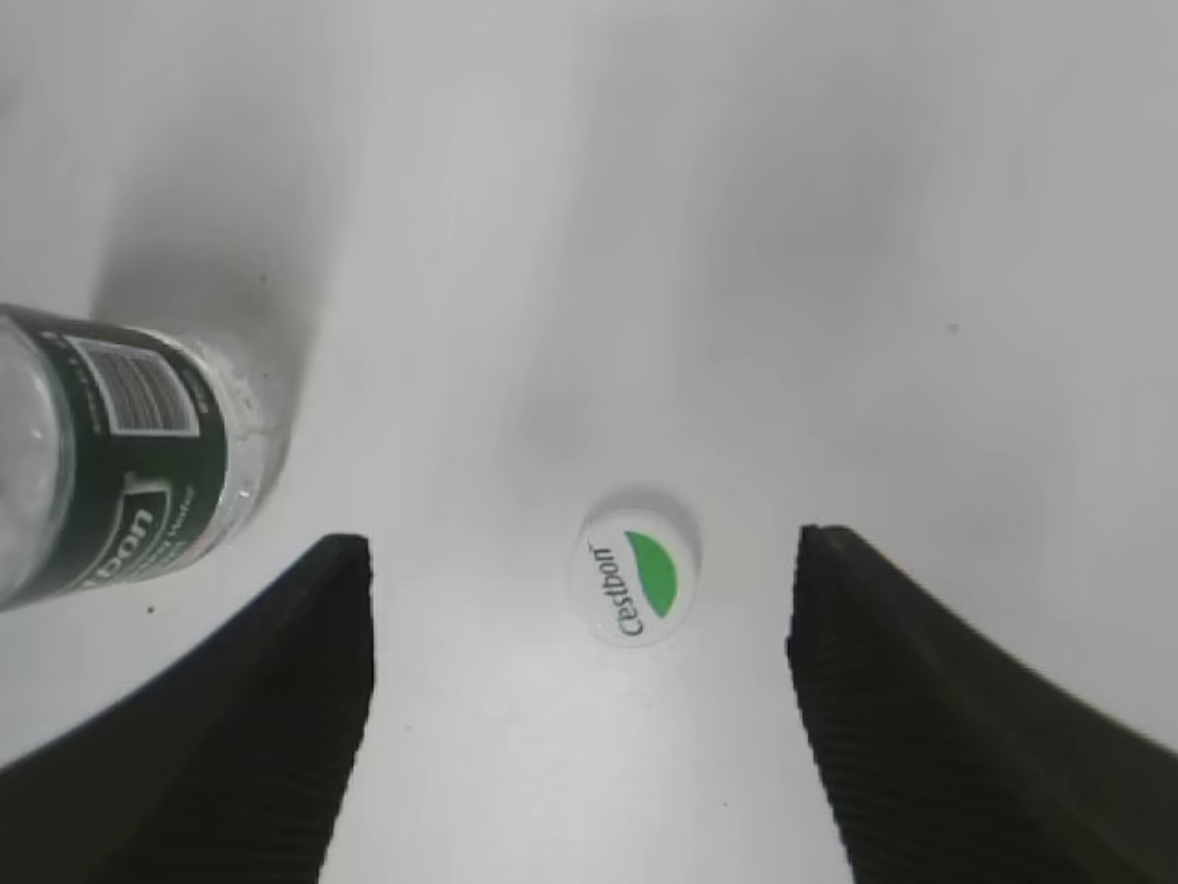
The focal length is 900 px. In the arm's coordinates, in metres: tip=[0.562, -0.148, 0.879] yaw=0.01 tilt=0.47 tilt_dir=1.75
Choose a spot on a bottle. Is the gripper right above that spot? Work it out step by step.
Bottle: at (144, 437)
Spot straight below the gripper: (611, 525)
Error right in the picture ≈ -0.089 m
Error up in the picture ≈ 0.023 m
Picture right, in the arm's axes = (cos(yaw), sin(yaw)) = (cos(0.01), sin(0.01)) = (1.000, 0.010)
Picture up, in the arm's axes = (-sin(yaw), cos(yaw)) = (-0.010, 1.000)
Move = error right × picture right + error up × picture up = -0.089 × (1.000, 0.010) + 0.023 × (-0.010, 1.000) = (-0.089, 0.022) m
Goal = tip + move = (0.562, -0.148) + (-0.089, 0.022) = (0.473, -0.126) m
Length of the move = √((-0.089)² + 0.022²) = 0.092 m
Lined up (within 0.02 m)? 0.092 ≥ 0.02, so no
